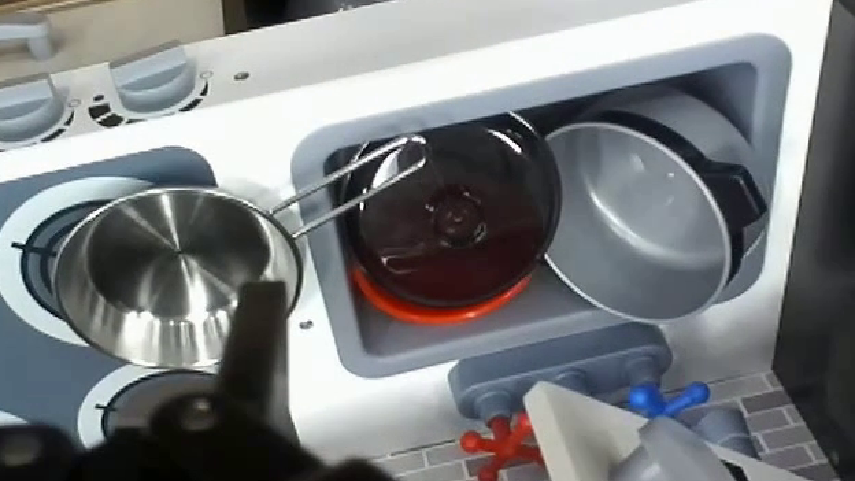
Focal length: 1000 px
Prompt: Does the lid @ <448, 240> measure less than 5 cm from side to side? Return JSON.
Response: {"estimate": false}

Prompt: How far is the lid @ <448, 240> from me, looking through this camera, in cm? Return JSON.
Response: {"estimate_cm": 54.5}

